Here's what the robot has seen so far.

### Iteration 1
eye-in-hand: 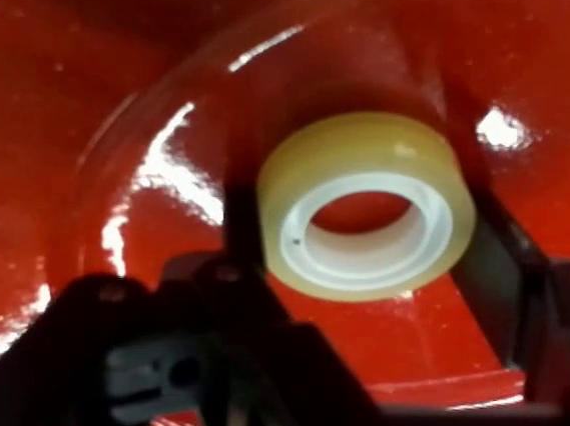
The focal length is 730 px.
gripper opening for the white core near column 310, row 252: 0.04m

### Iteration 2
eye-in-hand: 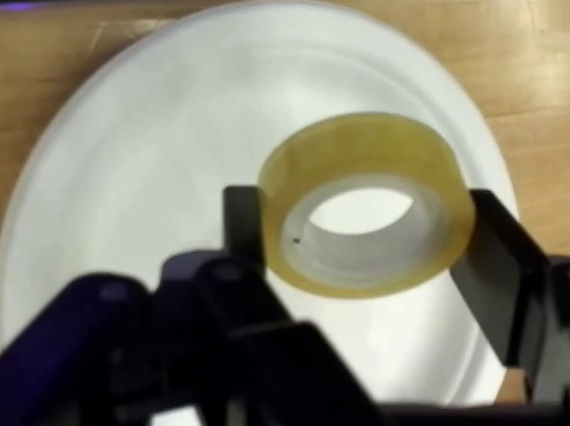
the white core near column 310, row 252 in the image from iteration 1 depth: 0.16m
